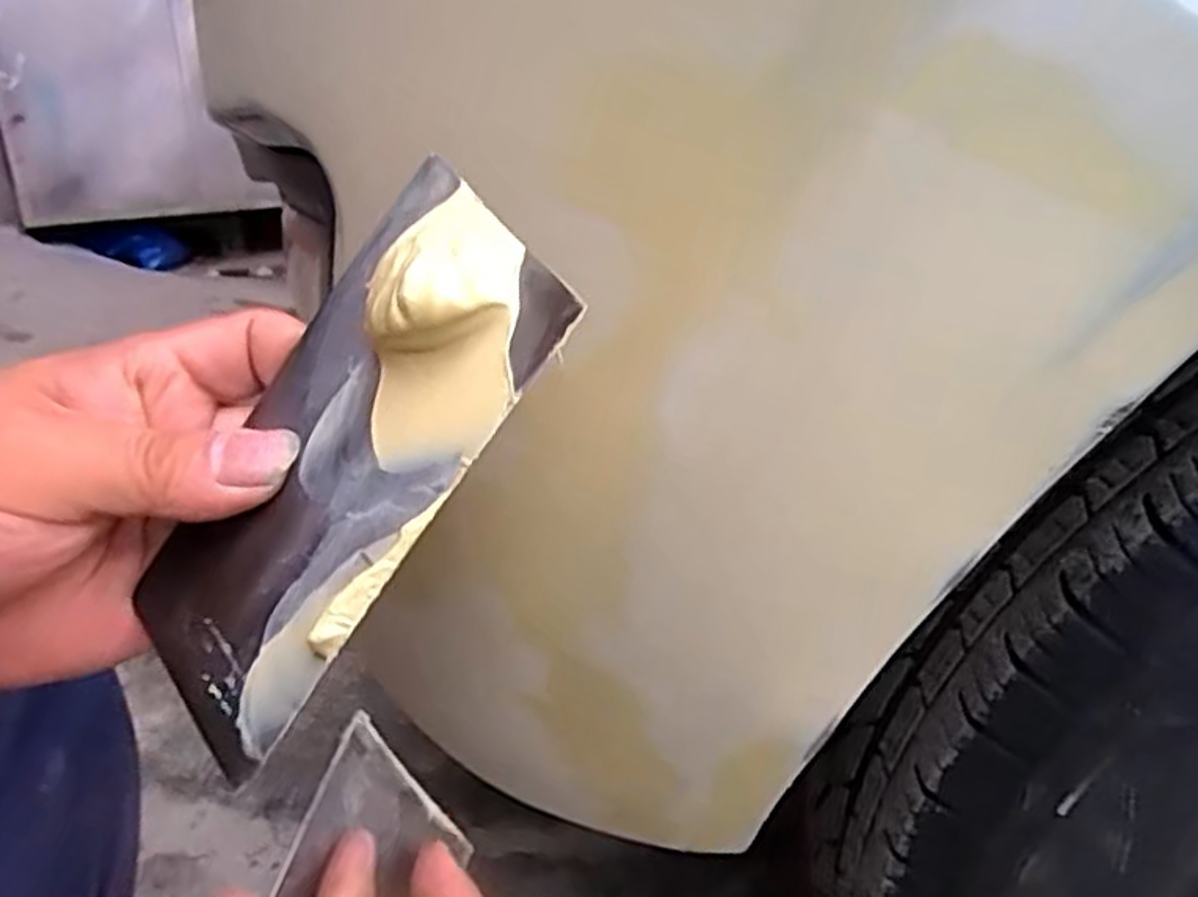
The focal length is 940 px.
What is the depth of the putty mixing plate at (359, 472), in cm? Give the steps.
Opposite edges: (508, 228), (178, 692)
Actual size ≈ 13.0 cm
Size in the image = √((508 - 178)² + (692 - 228)²) = 569 px
Distance from the camera = focal length · actual size / size in the image = 940 · 13.0 / 569 = 21.5 cm
